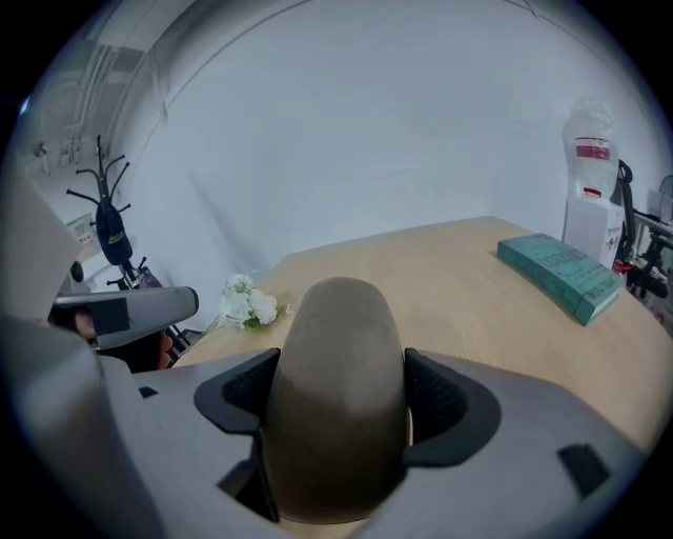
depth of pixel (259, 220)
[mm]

818 mm.

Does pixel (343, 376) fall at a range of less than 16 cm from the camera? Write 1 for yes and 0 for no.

1

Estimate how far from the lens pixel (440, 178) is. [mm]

I'd estimate 562 mm.

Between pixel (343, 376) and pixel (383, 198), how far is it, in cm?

Around 71.3 cm, point to point.

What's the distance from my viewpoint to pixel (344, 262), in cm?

That's 52.9 cm.

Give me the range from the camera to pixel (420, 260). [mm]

Pixel (420, 260) sits about 403 mm away.

